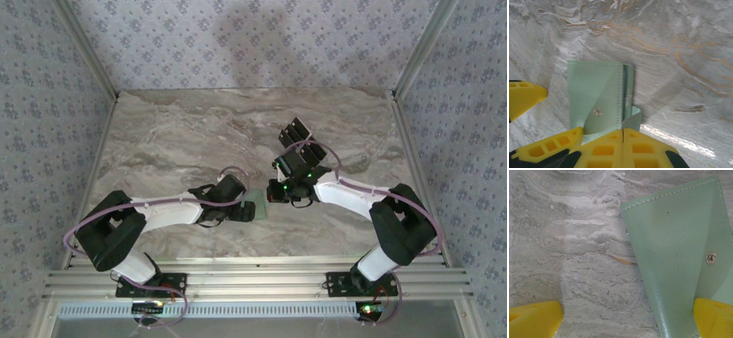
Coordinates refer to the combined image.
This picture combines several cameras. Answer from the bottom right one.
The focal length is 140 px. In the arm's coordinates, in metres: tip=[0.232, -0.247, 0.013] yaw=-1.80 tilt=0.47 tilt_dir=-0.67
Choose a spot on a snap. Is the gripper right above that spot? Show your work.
Snap: pixel (711, 258)
Spot straight below the gripper: (622, 302)
Error right in the picture: about 0.055 m
Error up in the picture: about 0.032 m
Picture right, in the arm's axes = (cos(yaw), sin(yaw)) = (cos(-1.80), sin(-1.80)) = (-0.227, -0.974)
Picture up, in the arm's axes = (-sin(yaw), cos(yaw)) = (0.974, -0.227)
Move = error right * picture right + error up * picture up = 0.055 * (-0.227, -0.974) + 0.032 * (0.974, -0.227) = (0.019, -0.061) m
New position = tip + move = (0.232, -0.247) + (0.019, -0.061) = (0.251, -0.308) m
Distance to move = sqrt(0.019^2 + (-0.061)^2) = 0.064 m
Lined up (within 0.02 m)? 0.064 >= 0.02, so no
